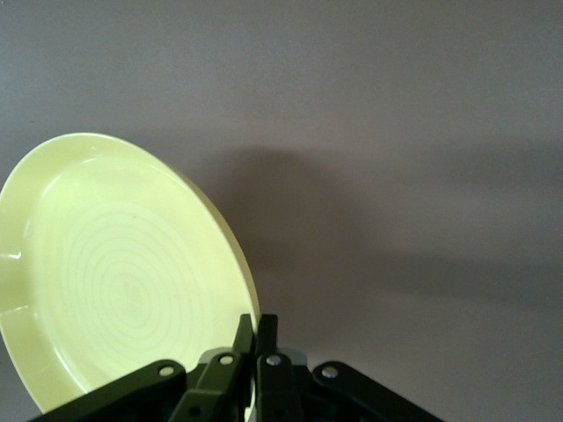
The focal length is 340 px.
<question>Checking: how far is point 259,199 from point 144,15? [millimetres]</question>
<answer>Around 172 millimetres</answer>
<question>Of the two, point 106,227 and point 259,199, which is closest to the camera?</question>
<answer>Point 106,227</answer>
<question>Are the camera and point 455,181 separated by more than 140 millimetres?</question>
<answer>Yes</answer>
<question>Which sits closer to the camera, point 345,145 or point 254,328, in this frame?</question>
<answer>Point 254,328</answer>
